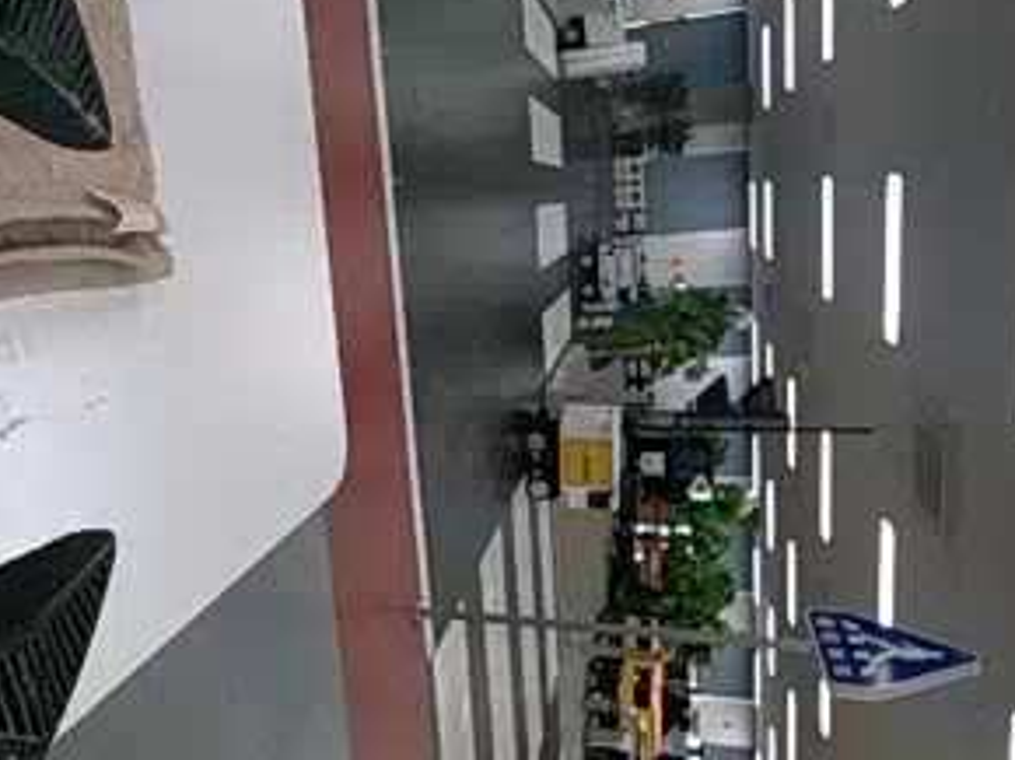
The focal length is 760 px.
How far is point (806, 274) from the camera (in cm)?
870.7
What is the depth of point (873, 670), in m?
2.539
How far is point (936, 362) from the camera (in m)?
4.836
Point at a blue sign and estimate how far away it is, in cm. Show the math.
Position in the image: (883, 663)
Edges: (820, 654), (974, 654)
Apparent size = 974 - 820 = 154 px
True size: about 49.5 cm
Depth = focal length * true size / apparent size = 760 * 49.5 / 154 = 244.3 cm
